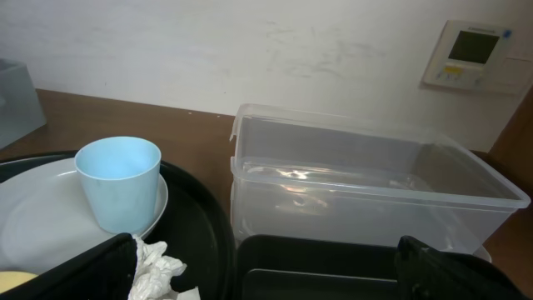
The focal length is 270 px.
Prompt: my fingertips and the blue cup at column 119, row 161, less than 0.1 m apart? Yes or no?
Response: No.

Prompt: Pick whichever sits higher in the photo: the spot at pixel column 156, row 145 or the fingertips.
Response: The spot at pixel column 156, row 145.

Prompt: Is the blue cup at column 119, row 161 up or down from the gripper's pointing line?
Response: Down.

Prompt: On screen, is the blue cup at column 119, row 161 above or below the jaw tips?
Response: Above.

